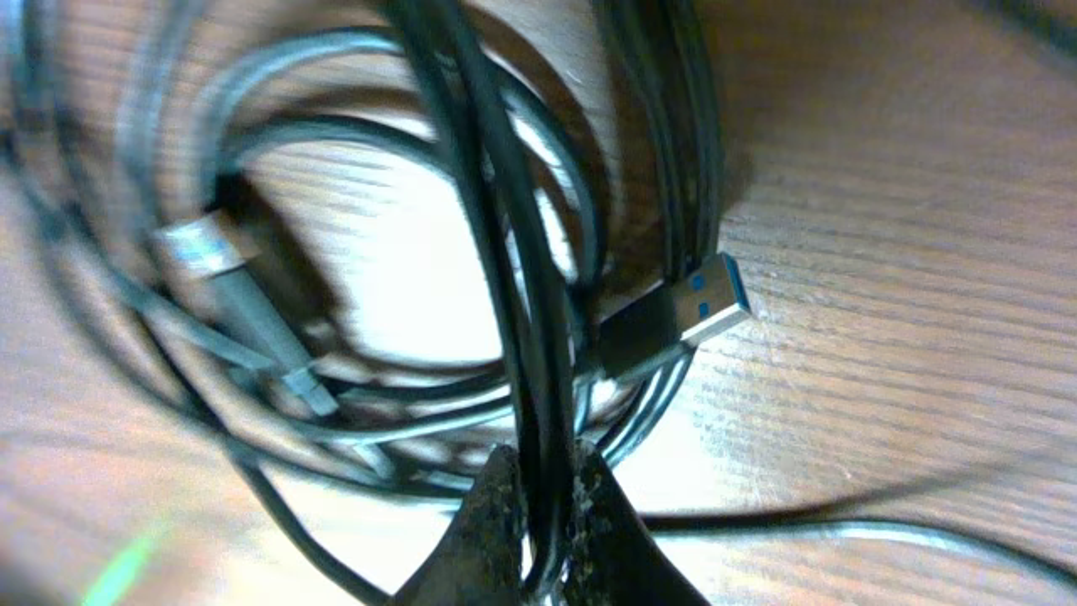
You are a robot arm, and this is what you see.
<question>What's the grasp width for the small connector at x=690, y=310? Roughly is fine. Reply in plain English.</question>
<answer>The width across the small connector at x=690, y=310 works out to 12 millimeters.</answer>
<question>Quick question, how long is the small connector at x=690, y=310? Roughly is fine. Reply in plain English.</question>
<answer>The length of the small connector at x=690, y=310 is about 31 millimeters.</answer>
